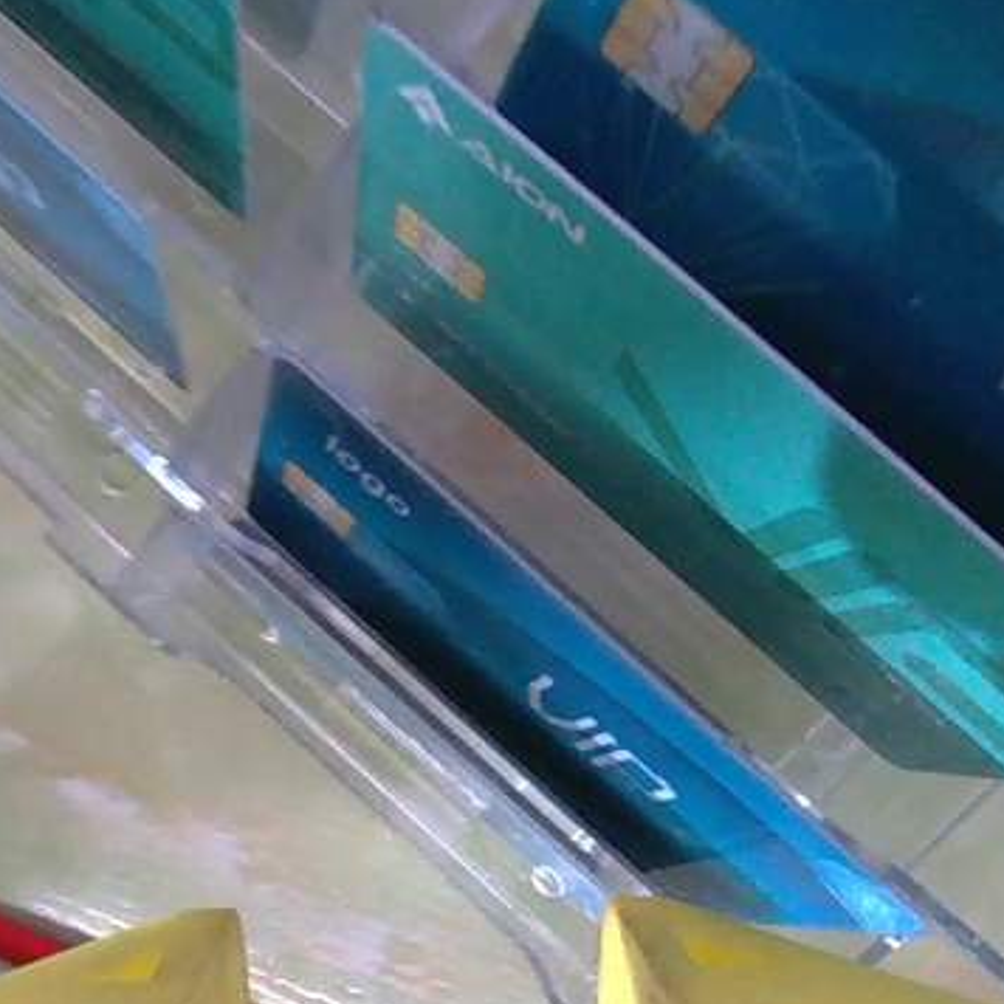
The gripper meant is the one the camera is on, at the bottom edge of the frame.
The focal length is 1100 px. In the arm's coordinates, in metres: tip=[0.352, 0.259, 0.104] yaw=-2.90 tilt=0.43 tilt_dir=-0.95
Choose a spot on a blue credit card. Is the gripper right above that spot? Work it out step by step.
Blue credit card: at (466, 610)
Spot straight below the gripper: (511, 727)
Offset right in the picture ≈ 0.000 m
Offset up in the picture ≈ 0.026 m
Picture right, in the arm's axes = (cos(yaw), sin(yaw)) = (cos(-2.90), sin(-2.90)) = (-0.971, -0.239)
Picture up, in the arm's axes = (-sin(yaw), cos(yaw)) = (0.239, -0.971)
Move = offset right × picture right + offset up × picture up = 0.000 × (-0.971, -0.239) + 0.026 × (0.239, -0.971) = (0.006, -0.025) m
Goal = tip + move = (0.352, 0.259) + (0.006, -0.025) = (0.358, 0.234) m
Length of the move = √(0.006² + (-0.025)²) = 0.026 m
Lined up (within 0.02 m)? 0.026 ≥ 0.02, so no
